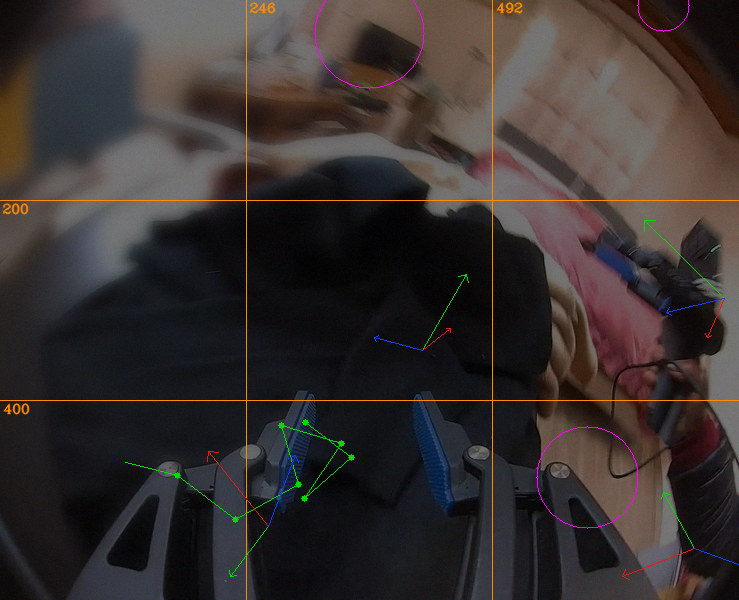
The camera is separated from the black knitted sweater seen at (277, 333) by 179 millimetres.
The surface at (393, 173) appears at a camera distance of 183 millimetres.
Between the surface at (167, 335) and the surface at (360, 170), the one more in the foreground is the surface at (167, 335).
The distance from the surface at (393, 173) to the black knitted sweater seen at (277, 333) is 138 millimetres.
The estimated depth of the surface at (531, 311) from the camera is 199 millimetres.
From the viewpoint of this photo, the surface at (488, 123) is 1930 millimetres away.
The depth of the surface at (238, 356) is 161 millimetres.
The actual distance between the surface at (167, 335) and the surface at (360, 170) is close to 177 millimetres.
